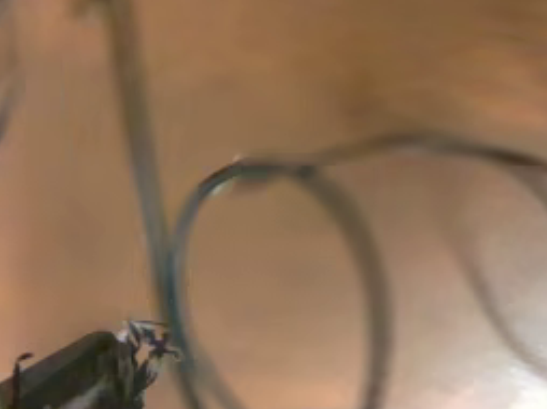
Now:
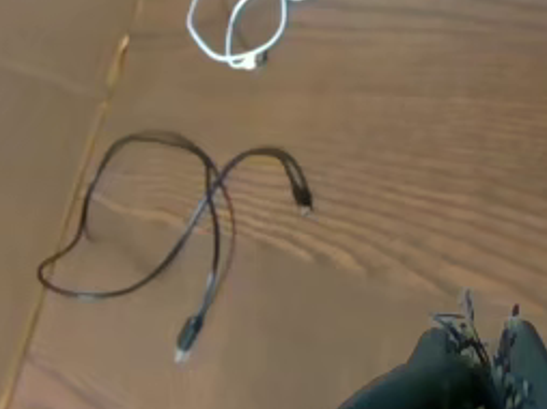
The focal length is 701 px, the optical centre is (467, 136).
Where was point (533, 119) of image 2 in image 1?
out of view
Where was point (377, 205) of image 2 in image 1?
[158, 8]
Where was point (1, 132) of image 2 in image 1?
out of view
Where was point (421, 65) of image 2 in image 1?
out of view
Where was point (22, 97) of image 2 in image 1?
out of view
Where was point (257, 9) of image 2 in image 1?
out of view
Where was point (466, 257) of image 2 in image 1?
[239, 51]
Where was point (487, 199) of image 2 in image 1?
out of view
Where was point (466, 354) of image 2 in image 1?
on the gripper
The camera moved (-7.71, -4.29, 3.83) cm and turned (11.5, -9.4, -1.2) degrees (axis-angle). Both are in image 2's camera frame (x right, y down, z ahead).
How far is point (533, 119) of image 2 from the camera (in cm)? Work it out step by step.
Same point in image 1: out of view, so can't triangulate
Depth ≈ 47.5 cm
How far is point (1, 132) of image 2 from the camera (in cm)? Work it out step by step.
Same point in image 1: out of view, so can't triangulate
Depth ≈ 77.8 cm
